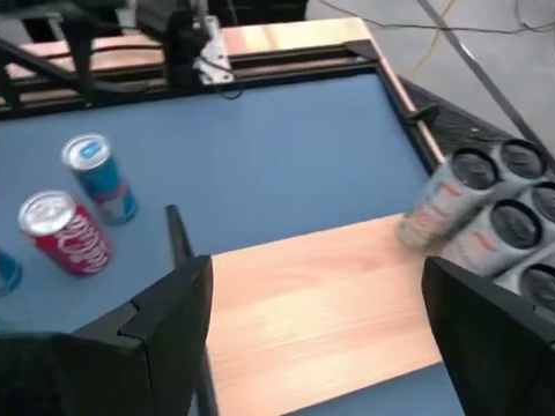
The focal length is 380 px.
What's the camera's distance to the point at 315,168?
Somewhere near 61.1 centimetres.
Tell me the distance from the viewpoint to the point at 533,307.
It's about 7.3 centimetres away.
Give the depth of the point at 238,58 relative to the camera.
About 71.8 centimetres.
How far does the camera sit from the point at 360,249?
About 50.0 centimetres from the camera.
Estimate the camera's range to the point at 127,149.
60.6 centimetres.
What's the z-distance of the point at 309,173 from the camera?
60.3 centimetres.
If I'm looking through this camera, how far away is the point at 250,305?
Looks like 45.3 centimetres.
